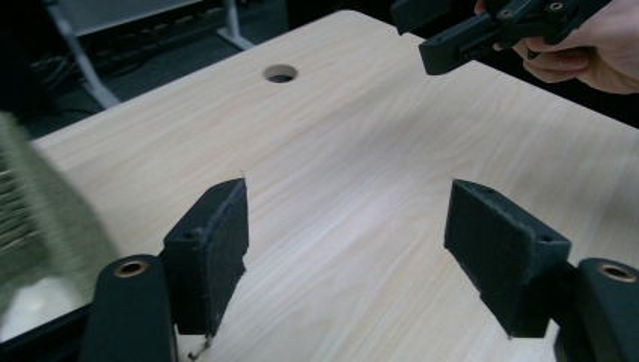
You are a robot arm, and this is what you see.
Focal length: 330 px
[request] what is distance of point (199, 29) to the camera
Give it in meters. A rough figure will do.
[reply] 1.88 m
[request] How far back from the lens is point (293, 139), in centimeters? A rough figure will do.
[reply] 38 cm
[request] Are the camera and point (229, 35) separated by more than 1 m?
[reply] yep
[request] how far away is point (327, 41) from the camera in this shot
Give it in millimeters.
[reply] 530 mm
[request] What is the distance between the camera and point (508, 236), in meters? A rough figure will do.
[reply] 0.07 m
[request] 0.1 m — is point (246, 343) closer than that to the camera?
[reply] nope
